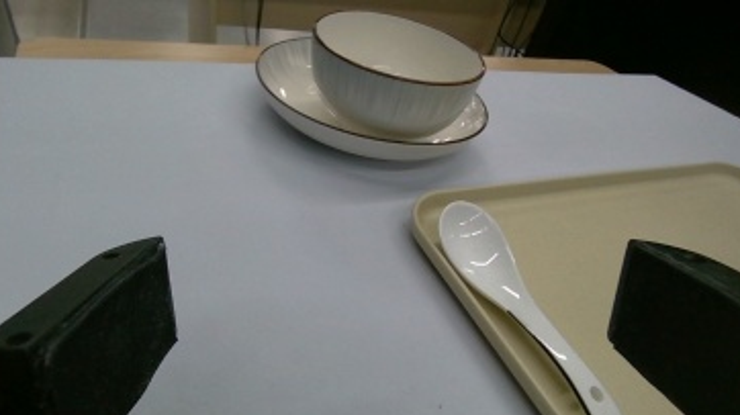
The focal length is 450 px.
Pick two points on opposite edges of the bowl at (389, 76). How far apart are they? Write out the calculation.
Physical span ≈ 10.4 cm
Opposite edges: (313, 49), (470, 101)
Span in pixels = √((470 − 313)² + (101 − 49)²) = 165 px
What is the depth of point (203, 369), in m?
0.179
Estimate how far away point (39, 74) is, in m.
0.326
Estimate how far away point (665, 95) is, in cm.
58.0
